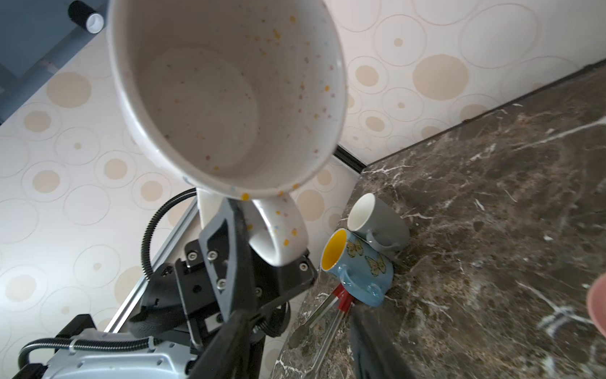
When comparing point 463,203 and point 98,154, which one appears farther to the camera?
point 98,154

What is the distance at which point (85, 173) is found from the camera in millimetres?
668

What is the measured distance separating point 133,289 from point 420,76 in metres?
0.874

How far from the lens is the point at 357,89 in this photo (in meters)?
0.634

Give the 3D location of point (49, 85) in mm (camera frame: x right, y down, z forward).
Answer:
(-715, -275, 665)

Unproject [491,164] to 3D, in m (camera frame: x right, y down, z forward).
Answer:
(0.305, -0.038, 0.394)

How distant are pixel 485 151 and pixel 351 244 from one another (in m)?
0.276

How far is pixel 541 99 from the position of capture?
375mm

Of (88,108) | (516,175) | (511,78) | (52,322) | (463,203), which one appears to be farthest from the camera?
(88,108)

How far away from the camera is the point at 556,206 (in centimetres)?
28.5

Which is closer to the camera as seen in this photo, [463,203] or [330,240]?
[463,203]

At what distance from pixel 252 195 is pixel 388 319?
1.387 feet

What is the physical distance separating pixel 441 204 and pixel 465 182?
0.170 ft

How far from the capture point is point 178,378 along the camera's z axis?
0.839 ft

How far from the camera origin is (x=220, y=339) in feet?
0.250

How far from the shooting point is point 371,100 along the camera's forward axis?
642 mm

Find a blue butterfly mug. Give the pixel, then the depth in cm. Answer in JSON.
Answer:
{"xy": [361, 266], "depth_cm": 43.4}

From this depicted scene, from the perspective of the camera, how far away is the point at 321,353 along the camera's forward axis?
51.1cm

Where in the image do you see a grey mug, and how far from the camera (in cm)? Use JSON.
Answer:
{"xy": [377, 220], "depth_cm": 44.3}
